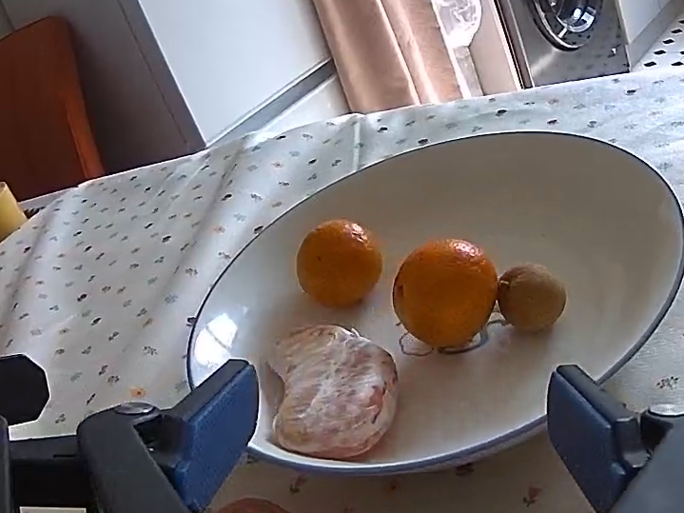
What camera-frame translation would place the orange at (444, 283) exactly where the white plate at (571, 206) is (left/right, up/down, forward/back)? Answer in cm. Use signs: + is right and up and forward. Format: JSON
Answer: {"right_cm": 6, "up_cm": 3, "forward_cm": 5}
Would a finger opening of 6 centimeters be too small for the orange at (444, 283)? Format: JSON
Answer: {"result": false}
